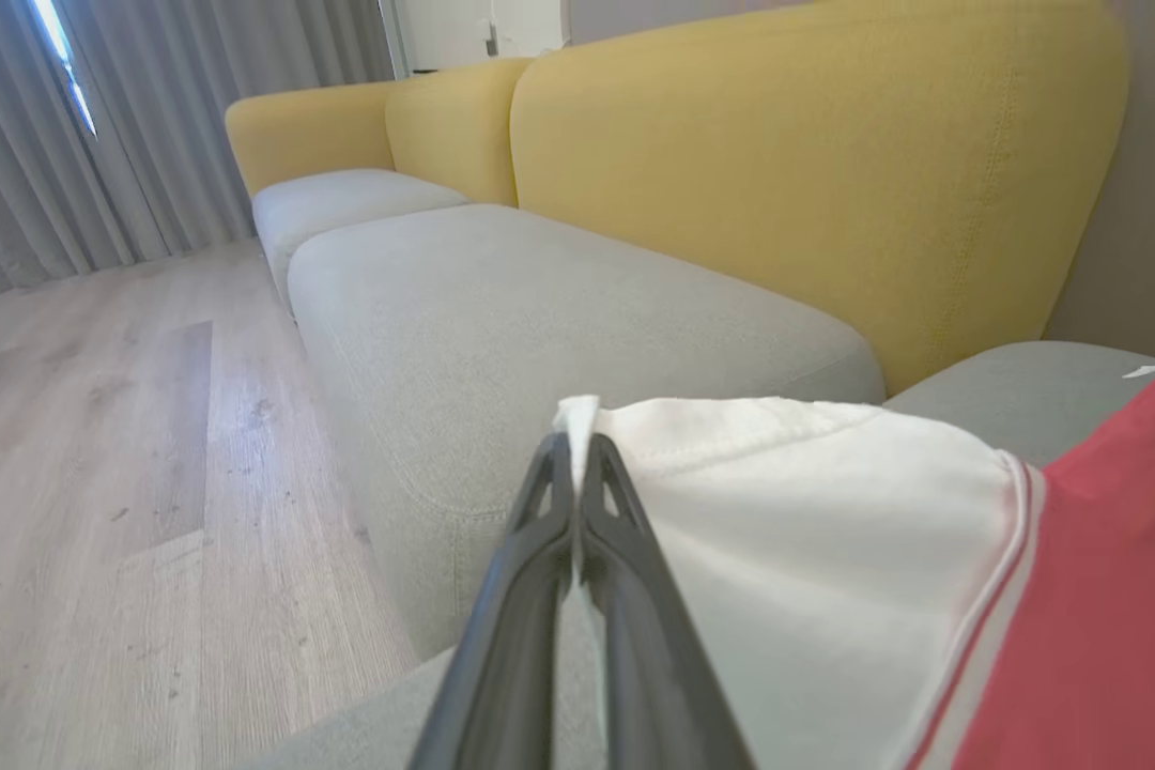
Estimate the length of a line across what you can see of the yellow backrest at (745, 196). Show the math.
Real size ≈ 110.3 cm
Opposite edges: (519, 196), (1095, 196)
Size in the image = 1095 − 519 = 576 px
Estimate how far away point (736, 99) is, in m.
0.71
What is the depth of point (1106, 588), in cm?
21.8
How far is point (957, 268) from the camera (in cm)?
55.8
